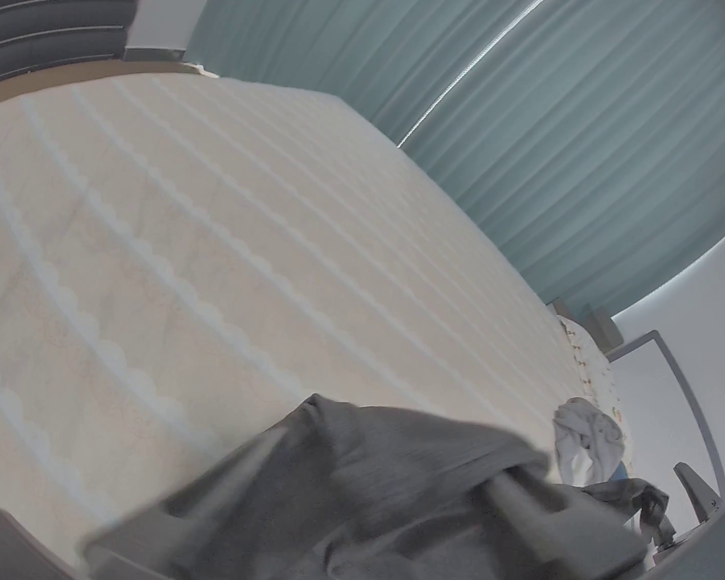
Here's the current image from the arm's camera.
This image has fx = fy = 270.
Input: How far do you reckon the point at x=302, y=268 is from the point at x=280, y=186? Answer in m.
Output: 0.15
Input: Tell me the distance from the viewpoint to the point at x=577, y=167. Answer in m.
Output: 1.04
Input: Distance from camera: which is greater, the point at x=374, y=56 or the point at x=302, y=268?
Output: point at x=374, y=56
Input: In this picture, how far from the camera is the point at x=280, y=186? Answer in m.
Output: 0.36
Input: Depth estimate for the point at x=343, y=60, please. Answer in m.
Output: 1.12
